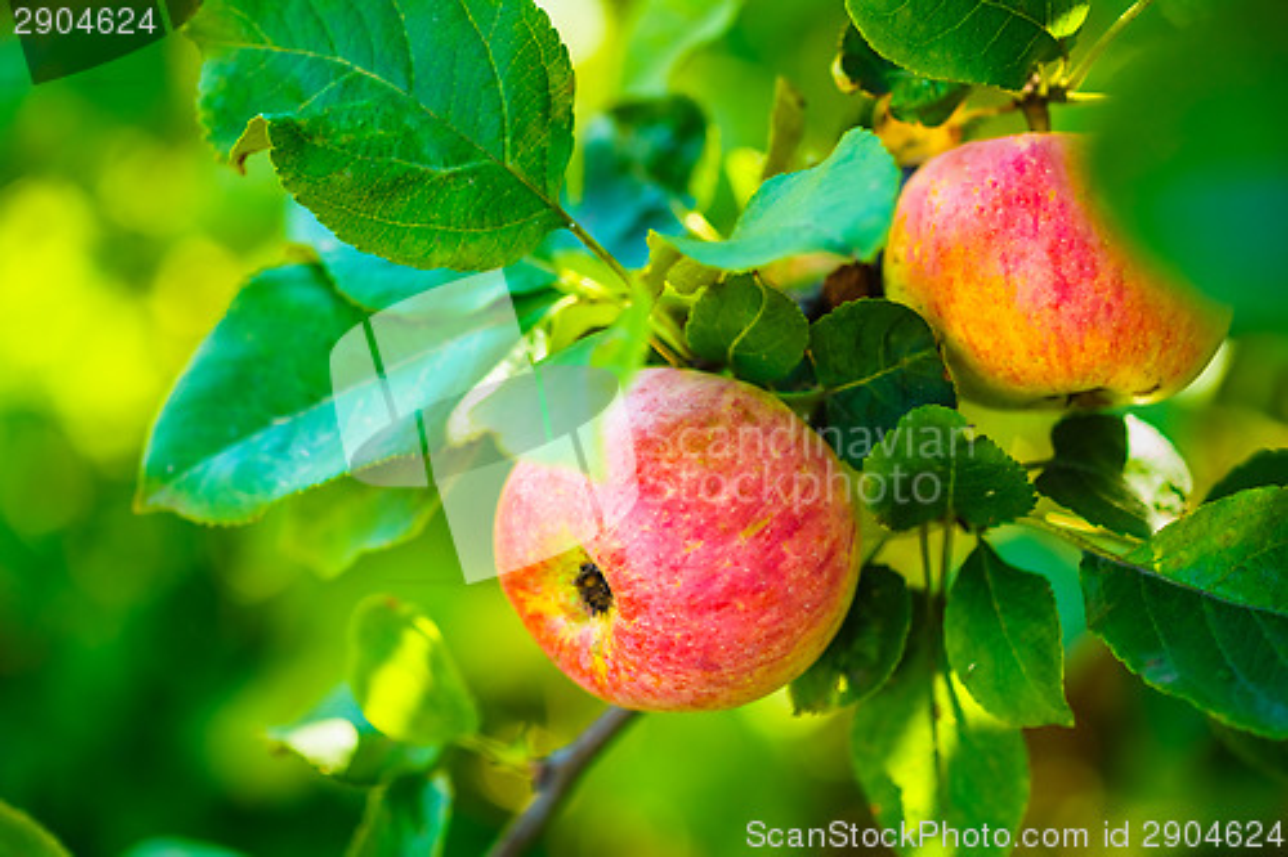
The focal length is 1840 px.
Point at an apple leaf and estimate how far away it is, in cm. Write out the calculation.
Location: (302, 392)
Edge pixels: (142, 469), (511, 304)
Size in pixels = sqrt((511 - 142)^2 + (469 - 304)^2) = 404 px
Real size: about 7.8 cm
Depth = focal length * real size / size in pixels = 1840 * 7.8 / 404 = 35.5 cm
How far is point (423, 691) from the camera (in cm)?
40.8
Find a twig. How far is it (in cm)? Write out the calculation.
Location: (560, 781)
Edge pixels: (498, 855), (619, 709)
Size in pixels = sqrt((619 - 498)^2 + (855 - 709)^2) = 190 px
Real size: about 4.3 cm
Depth = focal length * real size / size in pixels = 1840 * 4.3 / 190 = 41.6 cm
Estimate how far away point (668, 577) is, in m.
0.306
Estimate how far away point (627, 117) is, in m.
0.425
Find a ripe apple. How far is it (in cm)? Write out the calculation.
Location: (683, 549)
Edge pixels: (521, 616), (846, 482)
Size in pixels = sqrt((846 - 521)^2 + (616 - 482)^2) = 352 px
Real size: about 5.9 cm
Depth = focal length * real size / size in pixels = 1840 * 5.9 / 352 = 30.8 cm
